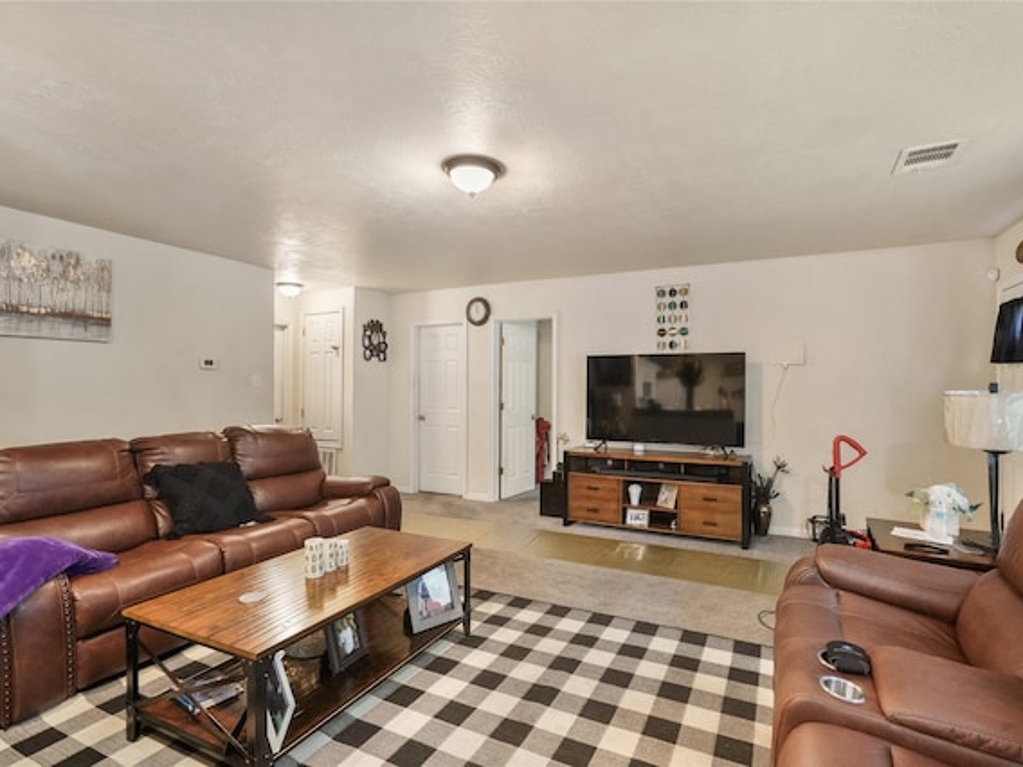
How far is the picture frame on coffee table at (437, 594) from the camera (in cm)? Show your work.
Edge pixels: (427, 571), (437, 626)
Physical size: about 26.0 cm
Apparent size = sqrt((437 - 427)^2 + (626 - 571)^2) = 56 px
Focal length: about 530 px
Distance = focal length * physical size / apparent size = 530 * 26.0 / 56 = 246.1 cm
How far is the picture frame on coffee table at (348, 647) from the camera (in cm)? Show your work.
Edge pixels: (345, 615), (345, 670)
Physical size: about 21.5 cm
Apparent size = 670 - 615 = 55 px
Distance = focal length * physical size / apparent size = 530 * 21.5 / 55 = 207.2 cm
